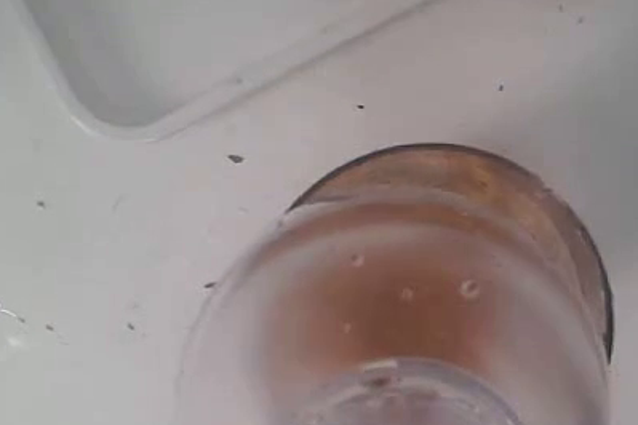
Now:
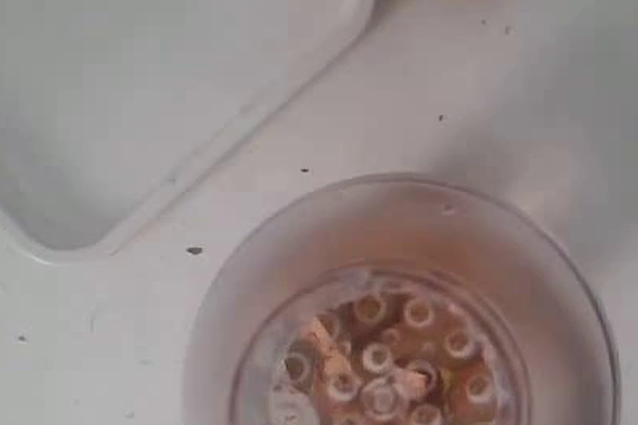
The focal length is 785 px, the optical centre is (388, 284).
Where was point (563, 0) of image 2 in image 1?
out of view
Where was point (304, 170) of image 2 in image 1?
[361, 106]
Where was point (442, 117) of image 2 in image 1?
[503, 87]
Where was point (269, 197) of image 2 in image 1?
[322, 122]
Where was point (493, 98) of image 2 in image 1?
[555, 80]
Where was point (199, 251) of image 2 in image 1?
[239, 160]
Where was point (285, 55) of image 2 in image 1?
out of view
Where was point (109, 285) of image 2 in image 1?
[143, 170]
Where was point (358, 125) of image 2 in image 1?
[424, 75]
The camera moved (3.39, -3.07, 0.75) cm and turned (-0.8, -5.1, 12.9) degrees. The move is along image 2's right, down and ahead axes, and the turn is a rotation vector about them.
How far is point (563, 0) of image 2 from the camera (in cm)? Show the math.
Match in image 1: out of view, so can't triangulate
Estimated depth ≈ 29.6 cm
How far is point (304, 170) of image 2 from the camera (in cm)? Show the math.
Match in image 1: (361, 106)
Lens distortion: small
With the camera's turn undone = (361, 106) rotated by (0.8, 5.1, -12.9) degrees = (390, 97)
Shift in x = 390 - 304 = 86 px
Pixels from centre = 390 - 388 = 2 px
Depth = (focal length · move right - pixels from centre · move ahead) / shift = (785 · 3.39 - 2 · 0.75) / 86 = (2661.15 - 1.5) / 86 = 2659.65 / 86 = 30.9 cm
